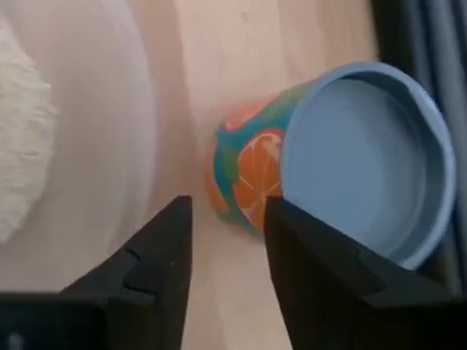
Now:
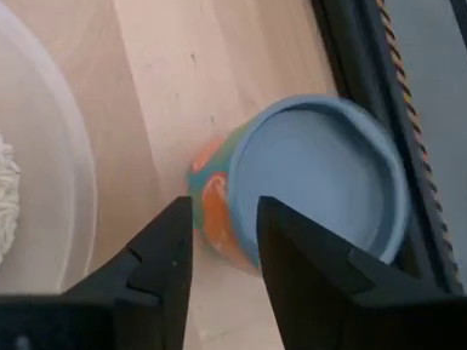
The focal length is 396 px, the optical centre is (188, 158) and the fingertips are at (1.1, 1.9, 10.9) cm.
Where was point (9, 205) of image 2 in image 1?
[42, 150]
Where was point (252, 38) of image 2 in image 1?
[305, 3]
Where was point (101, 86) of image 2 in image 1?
[145, 34]
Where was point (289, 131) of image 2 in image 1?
[342, 100]
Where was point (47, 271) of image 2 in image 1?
[84, 226]
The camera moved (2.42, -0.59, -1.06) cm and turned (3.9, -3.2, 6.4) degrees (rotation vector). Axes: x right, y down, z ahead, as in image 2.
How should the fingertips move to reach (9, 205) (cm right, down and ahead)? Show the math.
Same point in image 1: (42, 150)
Lens distortion: small
With the camera's turn undone = (42, 150) rotated by (-3.9, 3.2, -6.4) degrees = (68, 192)
Parallax in x = 68 - 9 = 59 px
Pixels from centre = 68 - 188 = -120 px
Depth = (focal length * move right - pixels from centre * move ahead) / parallax = (396 * 2.42 - (-120) * (-1.06)) / 59 = (958.32 - 127.2) / 59 = 831.12 / 59 = 14.1 cm
Right of the camera = (x - centre x) * depth / focal length = (9 - 188) * 14.1 / 396 = -6.4 cm
Down from the camera = (y - centre y) * depth / focal length = (205 - 158) * 14.1 / 396 = 1.7 cm
Offset = (right, down, depth) - fingertips = (-6.4, 1.7, 14.1) - (1.1, 1.9, 10.9) = (-7.5, -0.2, 3.2) cm
Between the fingers? no
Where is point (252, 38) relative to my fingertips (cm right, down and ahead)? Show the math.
Same point in image 1: (305, 3)
Lens distortion: small
With the camera's turn undone = (305, 3) rotated by (-3.9, 3.2, -6.4) degrees = (310, 18)
Parallax in x = 310 - 252 = 58 px
Pixels from centre = 310 - 188 = 122 px
Depth = (focal length * move right - pixels from centre * move ahead) / parallax = (396 * 2.42 - 122 * (-1.06)) / 58 = (958.32 - (-129.32)) / 58 = 1087.64 / 58 = 18.8 cm
Right of the camera = (x - centre x) * depth / focal length = (252 - 188) * 18.8 / 396 = 3.0 cm
Down from the camera = (y - centre y) * depth / focal length = (38 - 158) * 18.8 / 396 = -5.7 cm
Offset = (right, down, depth) - fingertips = (3.0, -5.7, 18.8) - (1.1, 1.9, 10.9) = (1.9, -7.6, 7.9) cm
Between the fingers? no
